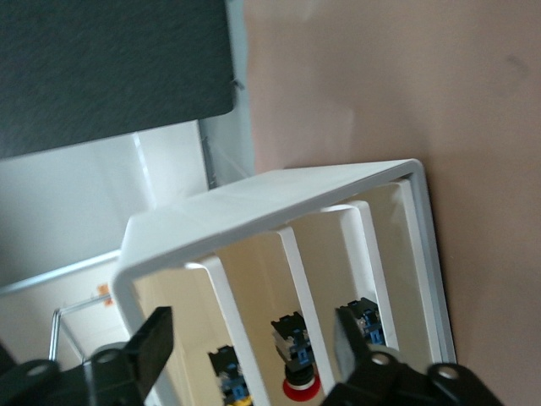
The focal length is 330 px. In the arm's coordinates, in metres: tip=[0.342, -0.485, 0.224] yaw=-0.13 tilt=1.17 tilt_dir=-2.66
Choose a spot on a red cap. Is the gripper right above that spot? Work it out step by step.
Red cap: at (300, 394)
Spot straight below the gripper: (527, 200)
Gap right in the image ≈ -0.028 m
Gap up in the image ≈ -0.189 m
Image right, in the arm's axes = (cos(yaw), sin(yaw)) = (cos(-0.13), sin(-0.13)) = (0.992, -0.130)
Image up, in the arm's axes = (-sin(yaw), cos(yaw)) = (0.130, 0.992)
Move = gap right · image right + gap up · image up = -0.028 · (0.992, -0.130) + (-0.189) · (0.130, 0.992) = (-0.052, -0.184) m
New position = tip + move = (0.342, -0.485) + (-0.052, -0.184) = (0.290, -0.669) m
Distance to move = √((-0.052)² + (-0.184)²) = 0.191 m
Lined up (within 0.02 m)? 0.191 ≥ 0.02, so no
